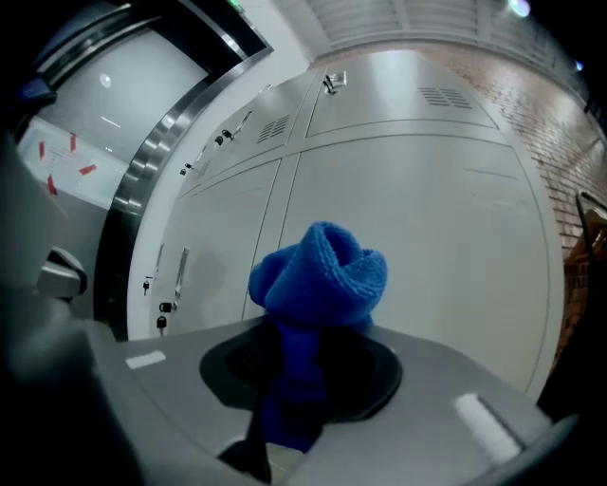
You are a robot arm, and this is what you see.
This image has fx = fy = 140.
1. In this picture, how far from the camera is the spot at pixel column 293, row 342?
7.6 centimeters.
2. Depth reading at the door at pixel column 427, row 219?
8.6 centimeters.
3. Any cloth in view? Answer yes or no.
Yes.
